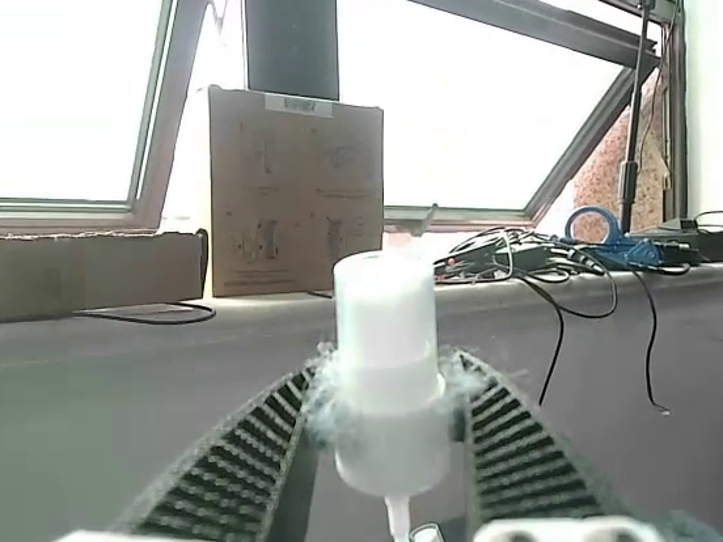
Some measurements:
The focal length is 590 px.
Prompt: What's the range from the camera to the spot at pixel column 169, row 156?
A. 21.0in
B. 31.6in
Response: B. 31.6in

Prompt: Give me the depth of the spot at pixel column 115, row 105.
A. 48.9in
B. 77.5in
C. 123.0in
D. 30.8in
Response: D. 30.8in

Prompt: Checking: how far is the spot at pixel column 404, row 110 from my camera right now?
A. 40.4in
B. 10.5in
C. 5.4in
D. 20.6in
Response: A. 40.4in

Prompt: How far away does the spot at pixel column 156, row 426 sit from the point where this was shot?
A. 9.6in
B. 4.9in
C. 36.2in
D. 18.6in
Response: D. 18.6in

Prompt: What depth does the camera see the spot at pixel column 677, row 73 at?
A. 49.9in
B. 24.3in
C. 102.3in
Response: A. 49.9in

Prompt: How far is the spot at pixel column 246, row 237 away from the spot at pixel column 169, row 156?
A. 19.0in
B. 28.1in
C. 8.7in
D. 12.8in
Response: D. 12.8in

